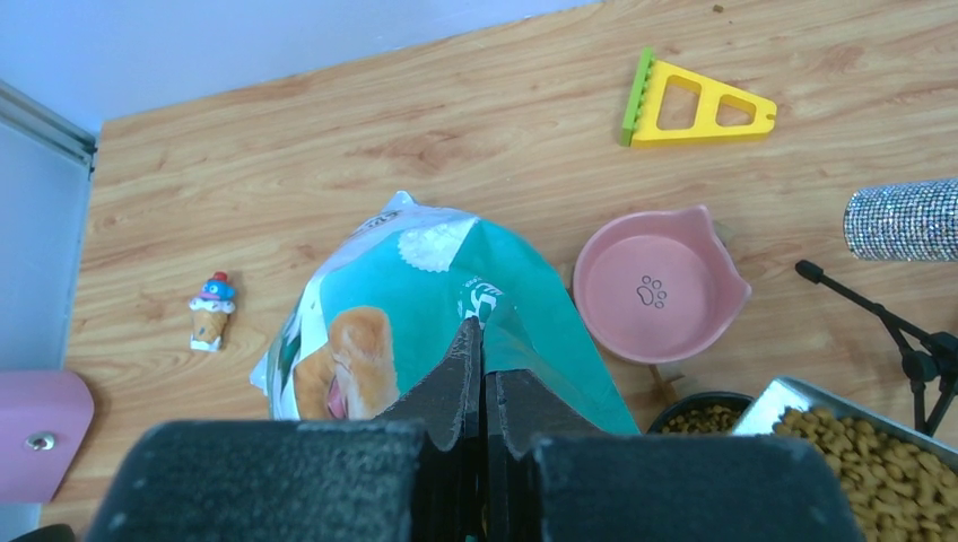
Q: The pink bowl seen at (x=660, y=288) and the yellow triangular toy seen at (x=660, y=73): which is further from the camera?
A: the yellow triangular toy
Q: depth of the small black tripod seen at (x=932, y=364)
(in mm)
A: about 329 millimeters
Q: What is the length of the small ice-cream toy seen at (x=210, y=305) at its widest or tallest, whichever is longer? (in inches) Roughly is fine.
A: about 3 inches
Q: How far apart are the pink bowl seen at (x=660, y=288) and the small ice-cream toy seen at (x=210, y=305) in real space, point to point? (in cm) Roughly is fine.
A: about 42 centimeters
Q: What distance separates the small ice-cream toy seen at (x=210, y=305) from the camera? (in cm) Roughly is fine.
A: about 48 centimeters
